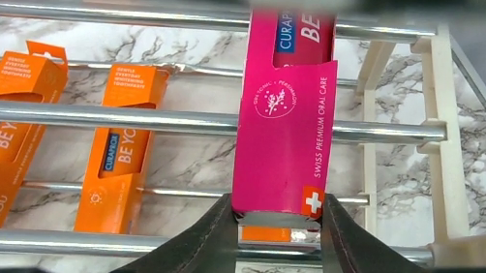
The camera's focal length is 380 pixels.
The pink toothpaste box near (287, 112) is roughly 0.03 metres across.
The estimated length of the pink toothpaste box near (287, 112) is 0.09 metres.
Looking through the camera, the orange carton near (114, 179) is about 0.29 metres away.
